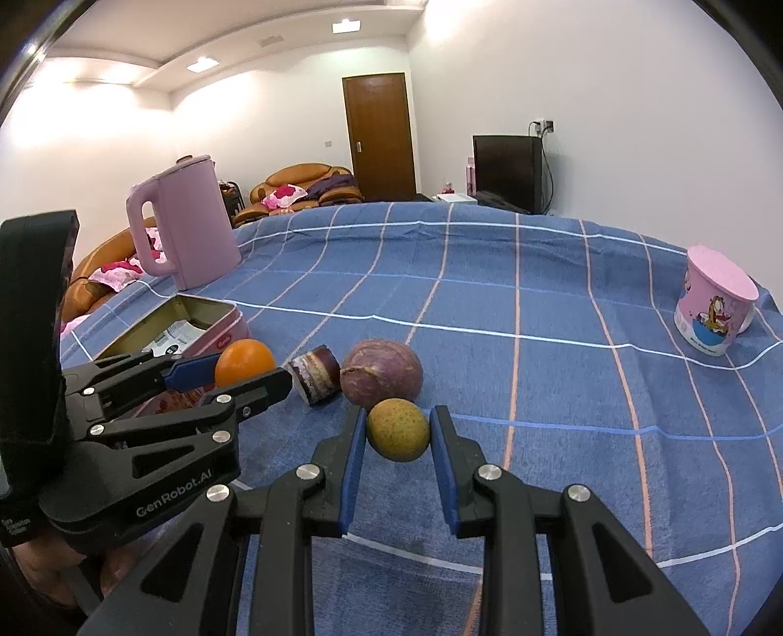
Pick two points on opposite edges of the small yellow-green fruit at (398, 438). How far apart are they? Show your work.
Physical size ≈ 2.5 cm
Endpoints: (398, 398), (398, 462)
Apparent size = 462 − 398 = 64 px
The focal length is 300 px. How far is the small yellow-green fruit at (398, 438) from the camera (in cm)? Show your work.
Depth = focal length × physical size ÷ apparent size = 300 × 2.5 ÷ 64 = 11.7 cm
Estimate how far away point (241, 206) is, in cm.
353.7
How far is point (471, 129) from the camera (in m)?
2.06
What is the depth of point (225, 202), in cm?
320.2
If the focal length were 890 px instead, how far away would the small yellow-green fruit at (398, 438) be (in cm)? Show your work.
Depth = focal length × physical size ÷ apparent size = 890 × 2.5 ÷ 64 = 34.8 cm
